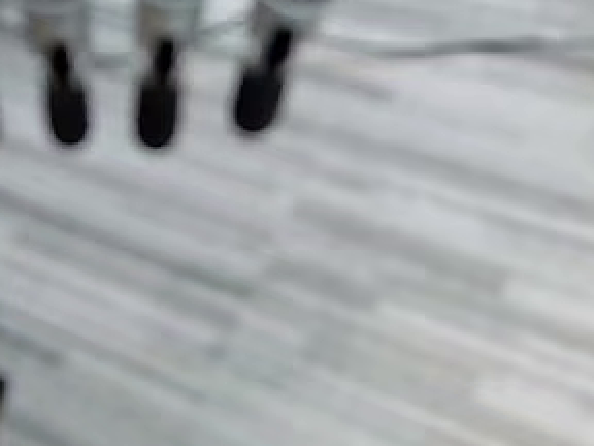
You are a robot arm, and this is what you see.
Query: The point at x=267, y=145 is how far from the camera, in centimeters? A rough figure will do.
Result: About 79 centimetres
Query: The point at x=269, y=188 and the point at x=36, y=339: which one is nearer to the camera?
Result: The point at x=36, y=339
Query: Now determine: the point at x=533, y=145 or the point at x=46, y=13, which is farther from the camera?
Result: The point at x=533, y=145
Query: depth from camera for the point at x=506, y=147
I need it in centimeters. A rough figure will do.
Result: About 82 centimetres
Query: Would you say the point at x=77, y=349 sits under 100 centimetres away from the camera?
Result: Yes
